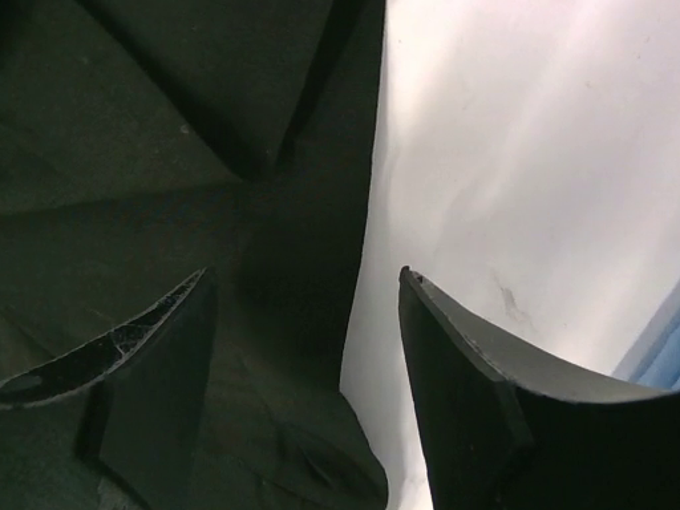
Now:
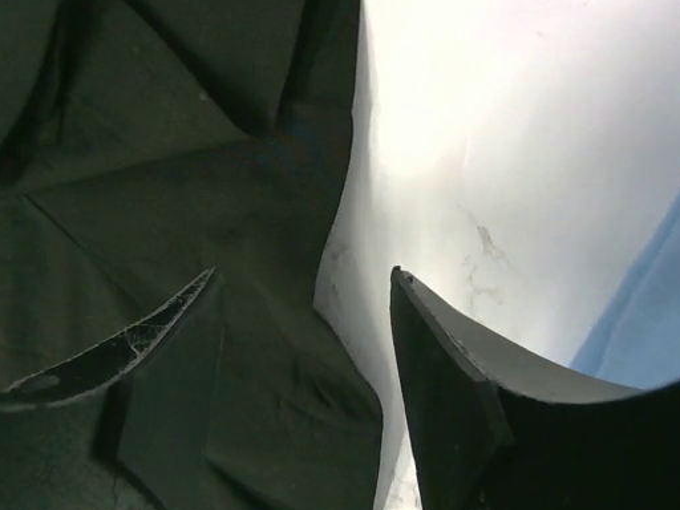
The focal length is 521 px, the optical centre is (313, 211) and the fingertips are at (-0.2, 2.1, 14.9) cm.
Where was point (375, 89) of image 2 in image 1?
[393, 130]
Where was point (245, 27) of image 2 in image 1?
[242, 44]
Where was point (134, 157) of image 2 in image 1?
[78, 195]
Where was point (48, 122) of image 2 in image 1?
out of view
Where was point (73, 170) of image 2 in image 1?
out of view
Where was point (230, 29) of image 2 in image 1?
[221, 46]
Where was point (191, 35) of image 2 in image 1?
[166, 48]
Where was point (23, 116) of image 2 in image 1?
out of view
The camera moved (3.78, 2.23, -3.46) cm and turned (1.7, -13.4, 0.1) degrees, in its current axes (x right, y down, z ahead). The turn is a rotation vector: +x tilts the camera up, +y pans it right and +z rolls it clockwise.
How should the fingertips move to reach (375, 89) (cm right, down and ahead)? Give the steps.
Same point in image 1: (393, 130)
Lens distortion: small
Corrected for the turn = (393, 130) rotated by (-1.7, 13.4, -0.1) degrees = (524, 141)
Parallax in x = 524 - 375 = 149 px
Pixels from centre = 524 - 313 = 211 px
Depth = (focal length · move right - pixels from centre · move ahead) / parallax = (521 · 3.78 - 211 · (-3.46)) / 149 = (1969.38 - (-730.06)) / 149 = 2699.44 / 149 = 18.1 cm
Right of the camera = (x - centre x) · depth / focal length = (375 - 313) · 18.1 / 521 = 2.2 cm
Down from the camera = (y - centre y) · depth / focal length = (89 - 211) · 18.1 / 521 = -4.2 cm
Offset = (right, down, depth) - fingertips = (2.2, -4.2, 18.1) - (-0.2, 2.1, 14.9) = (2.4, -6.3, 3.2) cm
Would closing now pinch that exact spot? no
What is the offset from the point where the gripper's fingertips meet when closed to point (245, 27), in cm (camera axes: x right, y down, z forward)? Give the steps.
Same point in image 1: (242, 44)
Lens distortion: small
Corrected for the turn = (242, 44) rotated by (-1.7, 13.4, -0.1) degrees = (364, 62)
Parallax in x = 364 - 245 = 119 px
Pixels from centre = 364 - 313 = 51 px
Depth = (focal length · move right - pixels from centre · move ahead) / parallax = (521 · 3.78 - 51 · (-3.46)) / 119 = (1969.38 - (-176.46)) / 119 = 2145.84 / 119 = 18.0 cm
Right of the camera = (x - centre x) · depth / focal length = (245 - 313) · 18.0 / 521 = -2.3 cm
Down from the camera = (y - centre y) · depth / focal length = (27 - 211) · 18.0 / 521 = -6.4 cm
Offset = (right, down, depth) - fingertips = (-2.3, -6.4, 18.0) - (-0.2, 2.1, 14.9) = (-2.1, -8.5, 3.1) cm
Would closing now pinch that exact spot? no
